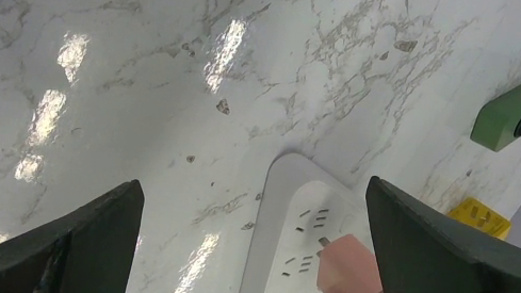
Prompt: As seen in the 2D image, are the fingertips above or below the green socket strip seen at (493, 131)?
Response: Below.

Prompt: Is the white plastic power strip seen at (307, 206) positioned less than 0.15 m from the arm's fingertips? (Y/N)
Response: Y.

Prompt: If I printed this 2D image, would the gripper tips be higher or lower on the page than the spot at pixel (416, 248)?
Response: Higher.

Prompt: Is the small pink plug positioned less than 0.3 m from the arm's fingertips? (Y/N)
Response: Y.

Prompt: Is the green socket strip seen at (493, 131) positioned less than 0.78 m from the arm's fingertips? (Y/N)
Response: Y.

